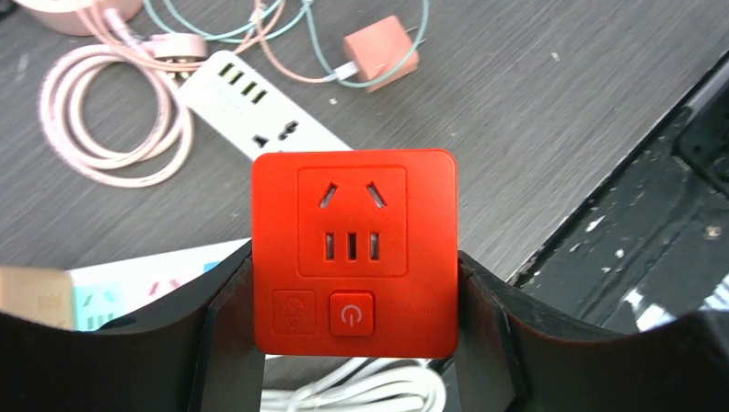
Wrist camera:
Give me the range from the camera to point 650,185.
0.307 m
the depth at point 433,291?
0.109 m
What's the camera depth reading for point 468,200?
0.301 m
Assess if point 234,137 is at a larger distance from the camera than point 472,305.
Yes
